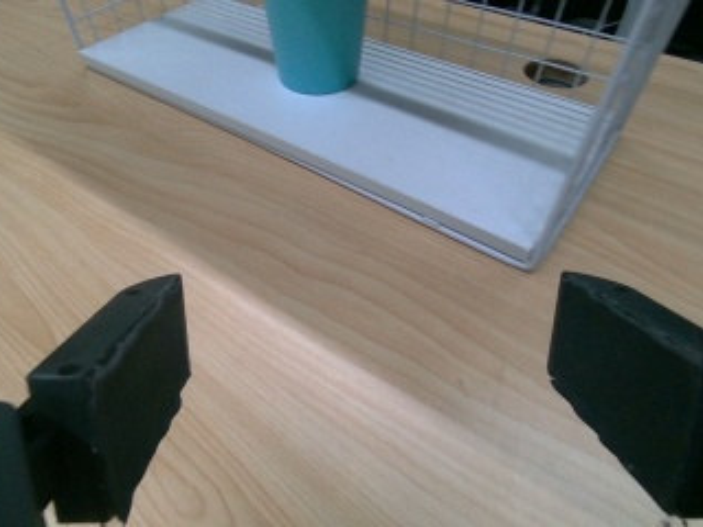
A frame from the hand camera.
Which is at a greater distance from the camera, the spot at pixel column 438, row 301 or the spot at pixel column 495, row 449? Answer: spot at pixel column 438, row 301
In this image, is the spot at pixel column 222, row 374 over 40 centimeters away from the camera? Answer: no
Compute the depth difference, the spot at pixel column 631, row 214 minus the spot at pixel column 370, row 376. [centimeters] Answer: 7.4
Given the spot at pixel column 196, row 132 and the spot at pixel column 352, row 387, return the one closer to the camera. Answer: spot at pixel column 352, row 387
